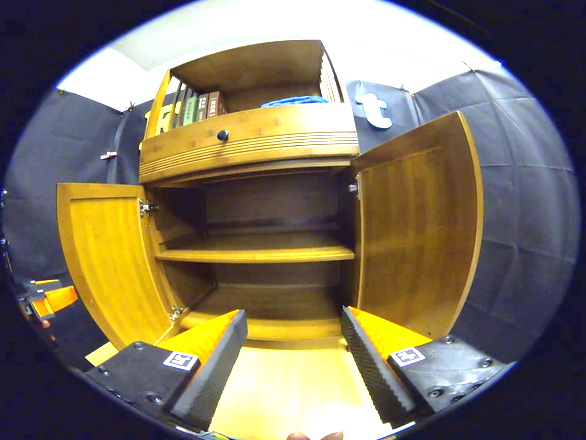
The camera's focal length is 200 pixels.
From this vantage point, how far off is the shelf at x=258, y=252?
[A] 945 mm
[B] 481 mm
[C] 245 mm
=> B
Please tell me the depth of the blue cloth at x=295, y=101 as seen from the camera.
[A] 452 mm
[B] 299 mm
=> A
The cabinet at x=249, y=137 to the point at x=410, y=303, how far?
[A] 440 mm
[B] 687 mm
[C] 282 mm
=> A
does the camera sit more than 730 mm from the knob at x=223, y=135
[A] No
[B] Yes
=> A
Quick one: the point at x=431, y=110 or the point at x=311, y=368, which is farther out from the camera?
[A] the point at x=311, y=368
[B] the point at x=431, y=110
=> B
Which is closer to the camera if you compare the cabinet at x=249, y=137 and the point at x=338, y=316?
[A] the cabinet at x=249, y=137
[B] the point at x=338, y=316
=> A
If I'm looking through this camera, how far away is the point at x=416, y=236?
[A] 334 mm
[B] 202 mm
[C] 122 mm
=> B
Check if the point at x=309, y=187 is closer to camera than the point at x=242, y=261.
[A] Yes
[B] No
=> B
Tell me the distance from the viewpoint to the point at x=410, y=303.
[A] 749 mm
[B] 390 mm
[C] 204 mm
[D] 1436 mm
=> C
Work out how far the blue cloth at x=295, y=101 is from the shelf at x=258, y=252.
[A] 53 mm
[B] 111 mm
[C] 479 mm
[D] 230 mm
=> C
